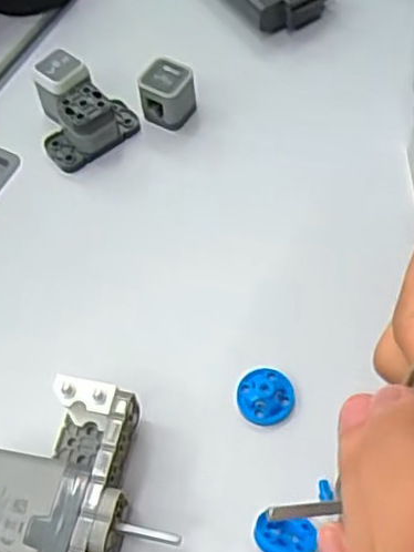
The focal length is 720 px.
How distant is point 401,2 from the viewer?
1.433 ft

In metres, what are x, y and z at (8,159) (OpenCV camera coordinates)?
(-0.106, -0.062, 0.391)

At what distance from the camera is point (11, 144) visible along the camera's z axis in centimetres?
39.4

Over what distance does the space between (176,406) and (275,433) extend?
4.5 centimetres

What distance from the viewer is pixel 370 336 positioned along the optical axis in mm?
329

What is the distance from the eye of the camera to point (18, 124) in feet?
1.32

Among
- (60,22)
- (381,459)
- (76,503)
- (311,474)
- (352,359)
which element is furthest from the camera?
(60,22)

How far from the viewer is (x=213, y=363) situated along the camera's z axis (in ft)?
1.07

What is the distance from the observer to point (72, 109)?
0.37 m

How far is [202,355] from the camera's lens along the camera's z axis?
328 millimetres

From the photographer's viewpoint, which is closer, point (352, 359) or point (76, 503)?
point (76, 503)

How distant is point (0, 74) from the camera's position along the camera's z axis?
425 mm

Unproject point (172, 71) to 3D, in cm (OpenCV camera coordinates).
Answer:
(-1.8, -10.8, 38.5)

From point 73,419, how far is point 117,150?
0.507 feet

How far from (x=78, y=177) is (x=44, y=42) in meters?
0.11

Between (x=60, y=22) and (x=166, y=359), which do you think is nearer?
(x=166, y=359)

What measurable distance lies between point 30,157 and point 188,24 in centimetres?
13.0

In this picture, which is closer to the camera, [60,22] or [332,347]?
[332,347]

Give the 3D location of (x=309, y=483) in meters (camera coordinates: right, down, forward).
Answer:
(0.042, 0.085, 0.289)

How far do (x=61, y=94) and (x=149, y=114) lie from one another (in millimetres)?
48

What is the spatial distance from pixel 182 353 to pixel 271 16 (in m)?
0.21

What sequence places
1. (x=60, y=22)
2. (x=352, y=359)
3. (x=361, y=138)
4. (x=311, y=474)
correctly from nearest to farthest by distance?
1. (x=311, y=474)
2. (x=352, y=359)
3. (x=361, y=138)
4. (x=60, y=22)

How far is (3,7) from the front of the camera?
0.45 meters
